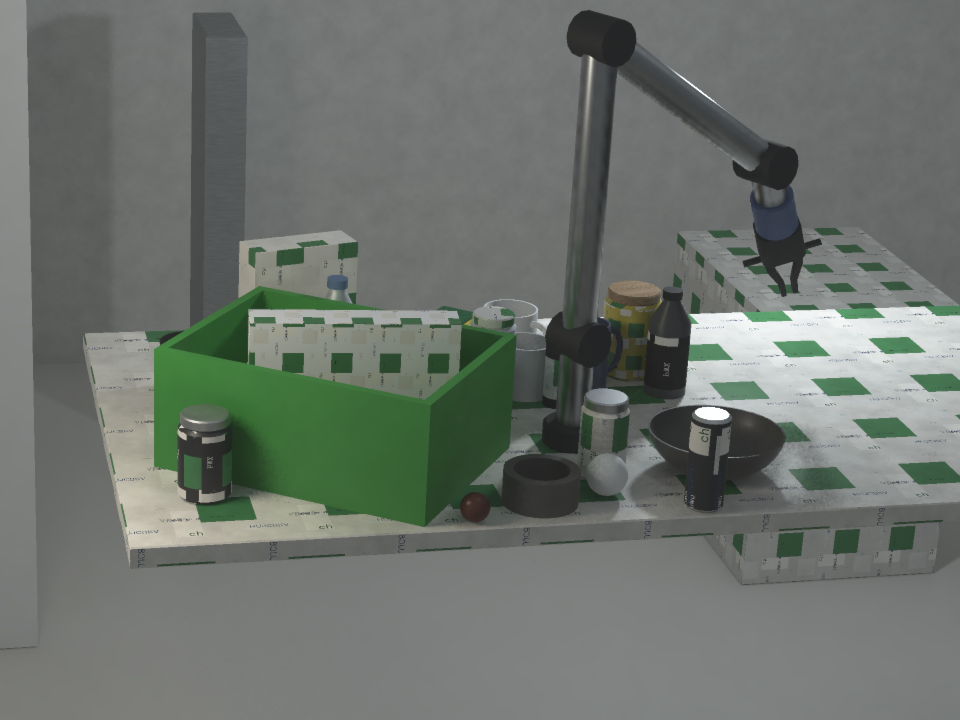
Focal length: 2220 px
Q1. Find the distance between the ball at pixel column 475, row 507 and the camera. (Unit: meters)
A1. roughly 2.87 m

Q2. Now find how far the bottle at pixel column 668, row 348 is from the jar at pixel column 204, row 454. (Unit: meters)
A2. roughly 0.79 m

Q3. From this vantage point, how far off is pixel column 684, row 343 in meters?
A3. roughly 3.32 m

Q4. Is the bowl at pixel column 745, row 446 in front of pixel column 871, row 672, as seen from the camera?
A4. yes

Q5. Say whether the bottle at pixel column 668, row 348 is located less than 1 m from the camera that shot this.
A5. no

